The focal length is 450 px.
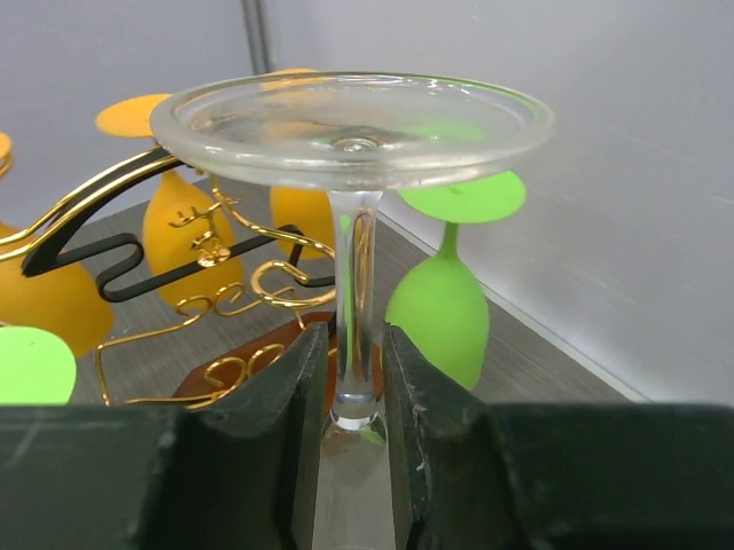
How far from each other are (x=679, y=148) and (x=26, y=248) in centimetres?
44.8

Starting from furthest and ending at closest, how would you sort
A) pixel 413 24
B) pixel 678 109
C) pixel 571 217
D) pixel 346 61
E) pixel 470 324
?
pixel 346 61 → pixel 413 24 → pixel 571 217 → pixel 678 109 → pixel 470 324

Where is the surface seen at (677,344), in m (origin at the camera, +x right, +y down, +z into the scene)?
(0.299, 0.061, 0.422)

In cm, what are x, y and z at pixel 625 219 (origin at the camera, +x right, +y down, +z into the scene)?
(24.1, -5.5, 40.7)

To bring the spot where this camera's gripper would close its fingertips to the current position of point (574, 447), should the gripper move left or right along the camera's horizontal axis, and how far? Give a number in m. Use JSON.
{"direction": "right", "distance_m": 0.017}

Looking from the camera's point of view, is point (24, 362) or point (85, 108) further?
point (85, 108)

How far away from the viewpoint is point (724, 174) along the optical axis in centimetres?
33.3

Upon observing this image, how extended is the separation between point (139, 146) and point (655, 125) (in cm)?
70.3

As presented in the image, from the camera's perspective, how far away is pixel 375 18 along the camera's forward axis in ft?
1.757

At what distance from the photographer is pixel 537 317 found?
1.783 feet

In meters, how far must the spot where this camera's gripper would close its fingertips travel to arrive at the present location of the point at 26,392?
0.122

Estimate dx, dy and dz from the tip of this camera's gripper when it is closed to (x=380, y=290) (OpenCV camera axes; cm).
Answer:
(2.7, -0.5, 42.4)

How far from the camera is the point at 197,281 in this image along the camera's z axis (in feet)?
1.221

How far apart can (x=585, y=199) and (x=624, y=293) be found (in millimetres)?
102

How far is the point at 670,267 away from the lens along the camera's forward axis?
395 mm

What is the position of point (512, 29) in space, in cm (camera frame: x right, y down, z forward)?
(13.9, -23.1, 41.1)

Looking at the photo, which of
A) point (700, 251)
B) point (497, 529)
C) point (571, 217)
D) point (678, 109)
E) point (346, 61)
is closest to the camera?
point (497, 529)

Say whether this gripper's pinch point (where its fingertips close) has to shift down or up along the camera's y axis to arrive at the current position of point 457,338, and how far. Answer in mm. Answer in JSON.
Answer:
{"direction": "down", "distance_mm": 22}

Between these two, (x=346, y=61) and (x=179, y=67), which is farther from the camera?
(x=179, y=67)

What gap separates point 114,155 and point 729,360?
0.824 m

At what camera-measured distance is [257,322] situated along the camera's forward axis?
536 mm

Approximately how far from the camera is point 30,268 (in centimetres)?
24.4

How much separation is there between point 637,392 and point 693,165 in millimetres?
244

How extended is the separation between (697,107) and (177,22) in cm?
66.7

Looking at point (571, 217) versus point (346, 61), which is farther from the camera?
point (346, 61)

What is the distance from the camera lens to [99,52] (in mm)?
619

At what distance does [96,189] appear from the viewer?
0.238 meters
